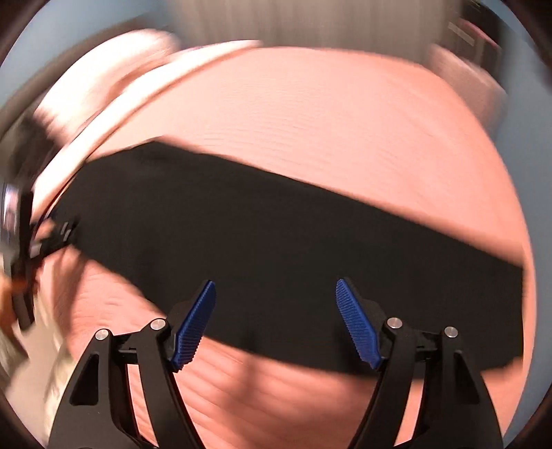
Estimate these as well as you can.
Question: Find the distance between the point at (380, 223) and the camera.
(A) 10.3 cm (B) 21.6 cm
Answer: B

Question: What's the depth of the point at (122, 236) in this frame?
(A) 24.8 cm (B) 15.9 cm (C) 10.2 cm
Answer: A

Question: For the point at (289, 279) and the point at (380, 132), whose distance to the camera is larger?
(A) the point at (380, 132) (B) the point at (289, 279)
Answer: A

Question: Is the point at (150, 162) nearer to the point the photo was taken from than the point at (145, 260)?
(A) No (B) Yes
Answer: A

